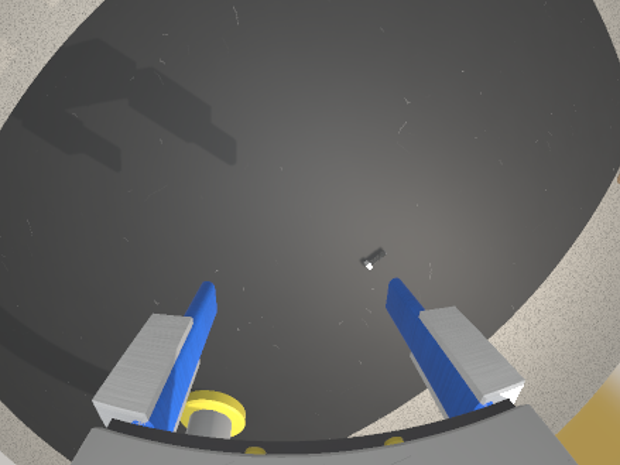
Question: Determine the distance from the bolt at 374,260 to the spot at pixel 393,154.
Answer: 4.2 inches

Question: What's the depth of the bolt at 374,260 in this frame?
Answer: 11.9 inches

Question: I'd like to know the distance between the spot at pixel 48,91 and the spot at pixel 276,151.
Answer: 10.3 inches

